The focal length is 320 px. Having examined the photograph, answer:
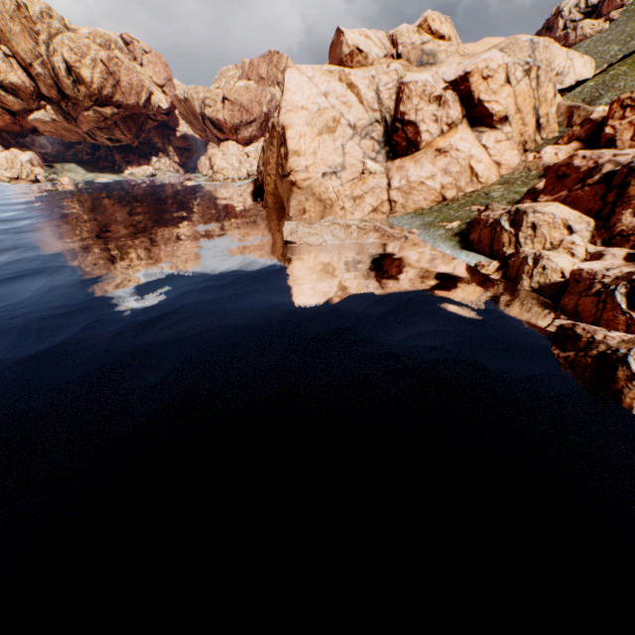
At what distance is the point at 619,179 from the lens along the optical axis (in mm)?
21438

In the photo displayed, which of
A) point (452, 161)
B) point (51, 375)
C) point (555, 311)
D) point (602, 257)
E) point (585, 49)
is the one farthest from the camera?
point (585, 49)

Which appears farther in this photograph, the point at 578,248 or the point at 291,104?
the point at 291,104

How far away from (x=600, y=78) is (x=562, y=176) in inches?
2128

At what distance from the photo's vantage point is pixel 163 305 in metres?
19.5

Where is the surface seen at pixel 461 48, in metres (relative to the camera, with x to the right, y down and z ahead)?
(27.58, -51.46, 60.66)

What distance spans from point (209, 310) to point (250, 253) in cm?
1160

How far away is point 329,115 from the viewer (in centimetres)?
4644

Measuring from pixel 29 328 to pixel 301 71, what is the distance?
49063 millimetres

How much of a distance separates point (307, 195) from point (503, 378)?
37.2 m

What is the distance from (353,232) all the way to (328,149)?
22.9 metres

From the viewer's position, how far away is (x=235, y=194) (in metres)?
61.9

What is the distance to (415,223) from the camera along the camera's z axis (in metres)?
38.0

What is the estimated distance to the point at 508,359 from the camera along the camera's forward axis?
14195mm

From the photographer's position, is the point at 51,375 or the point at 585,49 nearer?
the point at 51,375

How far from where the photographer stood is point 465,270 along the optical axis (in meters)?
24.8

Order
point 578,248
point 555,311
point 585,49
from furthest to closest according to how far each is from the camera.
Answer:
point 585,49 → point 578,248 → point 555,311

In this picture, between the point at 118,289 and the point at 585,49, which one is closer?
the point at 118,289

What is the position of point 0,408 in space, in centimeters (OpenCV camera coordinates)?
(-1163, 333, 1165)

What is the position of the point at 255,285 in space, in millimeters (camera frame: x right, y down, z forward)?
(-4358, -2266, 22312)

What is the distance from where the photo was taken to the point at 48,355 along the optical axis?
48.0 feet

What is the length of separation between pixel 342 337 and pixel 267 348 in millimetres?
3788

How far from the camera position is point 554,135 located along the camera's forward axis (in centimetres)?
5144
